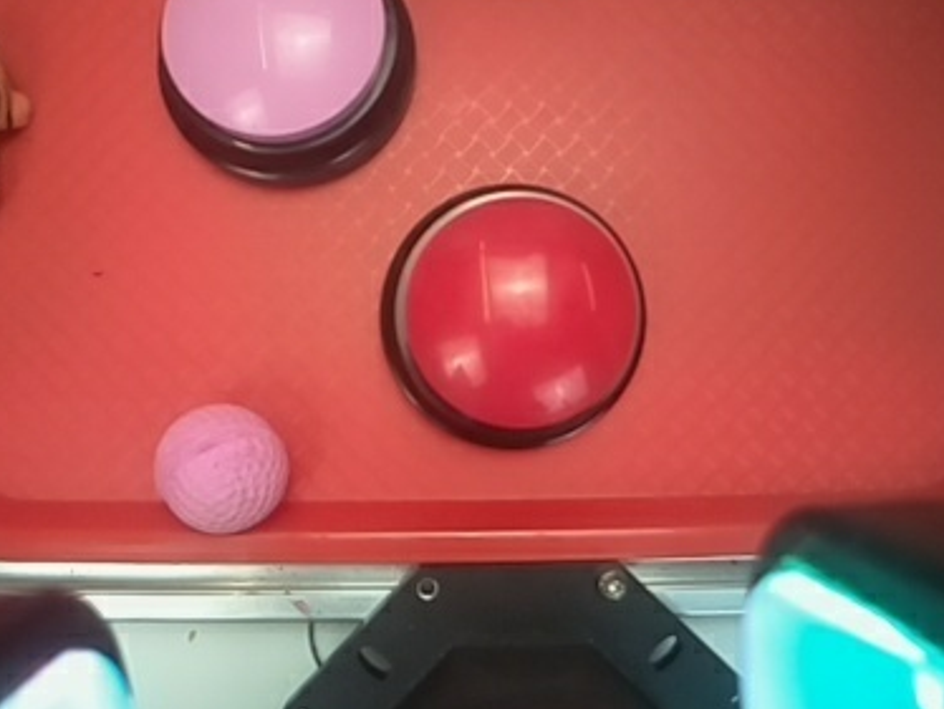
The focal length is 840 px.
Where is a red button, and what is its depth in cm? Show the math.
Pixel: (518, 309)
Endpoints: (424, 226), (606, 408)
Apparent size = √((606 − 424)² + (408 − 226)²) = 257 px
Physical size ≈ 7.9 cm
Depth = focal length × physical size ÷ apparent size = 840 × 7.9 ÷ 257 = 25.8 cm
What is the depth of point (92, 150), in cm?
28.3
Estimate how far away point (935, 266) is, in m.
0.29
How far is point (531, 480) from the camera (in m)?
0.28
